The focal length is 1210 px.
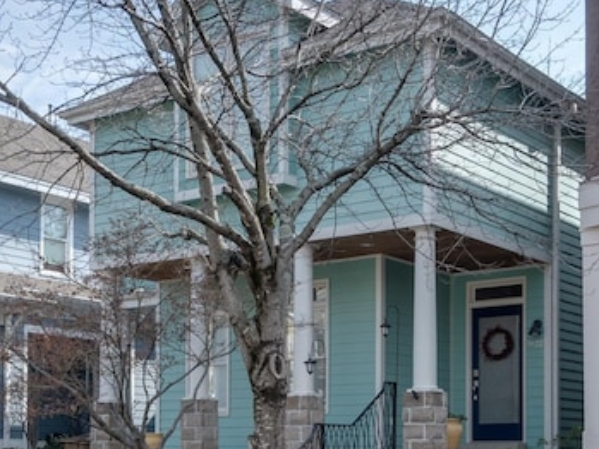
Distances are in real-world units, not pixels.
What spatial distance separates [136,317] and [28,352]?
2.69m

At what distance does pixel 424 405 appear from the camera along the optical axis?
1514 centimetres

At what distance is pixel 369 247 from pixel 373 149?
6.82 m

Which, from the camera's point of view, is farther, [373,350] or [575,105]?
[373,350]

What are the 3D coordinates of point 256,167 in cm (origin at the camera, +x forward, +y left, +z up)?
(1031, 37, 49)

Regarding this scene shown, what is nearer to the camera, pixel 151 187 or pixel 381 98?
pixel 381 98

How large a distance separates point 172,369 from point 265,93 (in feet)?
18.2

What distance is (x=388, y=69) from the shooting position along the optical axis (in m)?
15.8

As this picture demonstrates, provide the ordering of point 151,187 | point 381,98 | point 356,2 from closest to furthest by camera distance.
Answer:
point 356,2 → point 381,98 → point 151,187

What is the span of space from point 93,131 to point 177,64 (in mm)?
8035

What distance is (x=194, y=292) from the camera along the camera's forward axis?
54.0 ft

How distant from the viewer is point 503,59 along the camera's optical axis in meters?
11.4

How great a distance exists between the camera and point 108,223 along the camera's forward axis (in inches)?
759

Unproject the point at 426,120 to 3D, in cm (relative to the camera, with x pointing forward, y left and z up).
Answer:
(1035, -109, 89)

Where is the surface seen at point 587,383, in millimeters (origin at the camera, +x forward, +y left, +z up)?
(13403, -3214, -1770)

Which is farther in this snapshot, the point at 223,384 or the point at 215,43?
the point at 223,384

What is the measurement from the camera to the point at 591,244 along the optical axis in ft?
44.8

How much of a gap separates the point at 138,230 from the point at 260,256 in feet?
16.7

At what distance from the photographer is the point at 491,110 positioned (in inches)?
399

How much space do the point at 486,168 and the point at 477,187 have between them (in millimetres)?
1171

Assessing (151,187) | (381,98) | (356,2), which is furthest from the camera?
(151,187)

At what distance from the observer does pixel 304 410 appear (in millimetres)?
16092

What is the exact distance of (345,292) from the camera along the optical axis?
18.2 m
